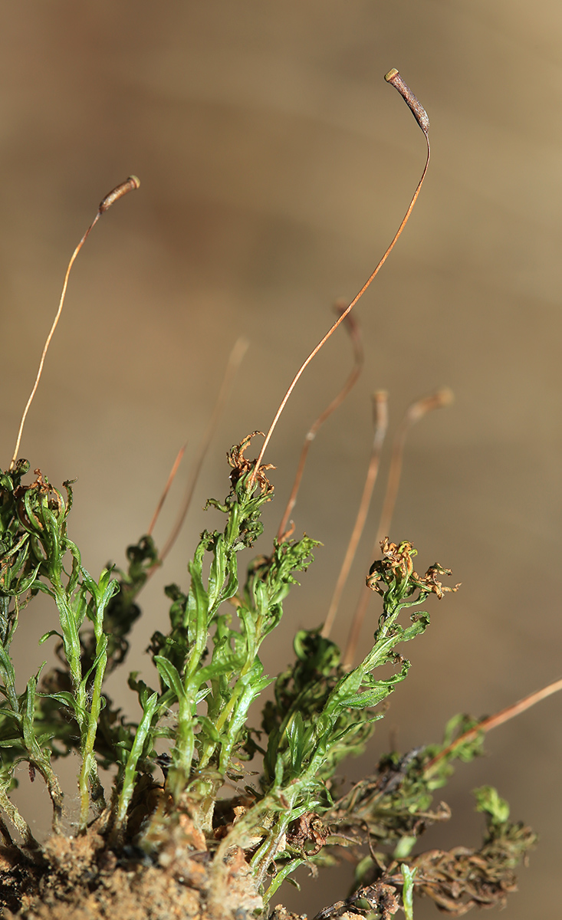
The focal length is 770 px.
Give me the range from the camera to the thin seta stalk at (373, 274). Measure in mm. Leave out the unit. 26
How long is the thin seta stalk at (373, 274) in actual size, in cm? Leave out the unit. 1.4
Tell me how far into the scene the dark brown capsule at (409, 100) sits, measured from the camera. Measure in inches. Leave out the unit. 1.0
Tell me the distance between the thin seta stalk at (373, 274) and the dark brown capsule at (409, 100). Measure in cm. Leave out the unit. 0.6
